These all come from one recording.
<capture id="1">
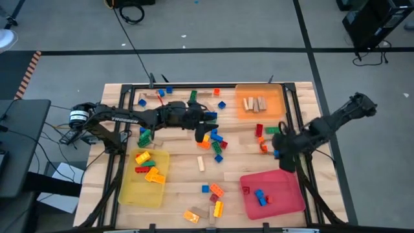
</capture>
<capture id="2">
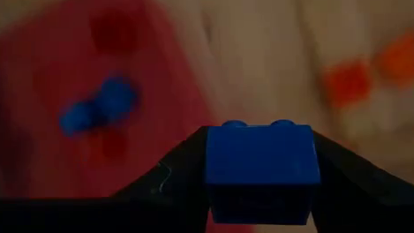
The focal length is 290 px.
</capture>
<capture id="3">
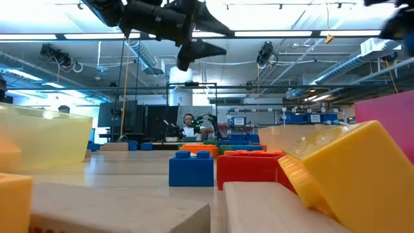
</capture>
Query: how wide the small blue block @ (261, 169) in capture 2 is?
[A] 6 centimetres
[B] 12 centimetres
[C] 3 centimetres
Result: C
